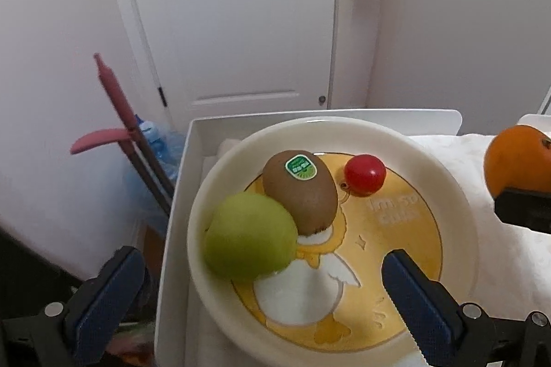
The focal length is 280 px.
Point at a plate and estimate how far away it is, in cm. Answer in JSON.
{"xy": [457, 209], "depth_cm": 17.1}
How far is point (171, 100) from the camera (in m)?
1.206
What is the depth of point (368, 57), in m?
1.077
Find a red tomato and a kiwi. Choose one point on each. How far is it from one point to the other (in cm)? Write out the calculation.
Red tomato: pixel (364, 172), depth ~ 19.9 cm
Kiwi: pixel (300, 191), depth ~ 17.6 cm
Gap in the image plane ~ 5.3 cm
Depth gap = 19.9 - 17.6 = 2.3 cm
Total distance = sqrt(gap in the image plane**2 + depth gap**2) = sqrt(5.3**2 + 2.3**2) = 5.8 cm
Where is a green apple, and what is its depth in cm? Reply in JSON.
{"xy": [250, 237], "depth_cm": 14.4}
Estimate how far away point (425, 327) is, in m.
0.069
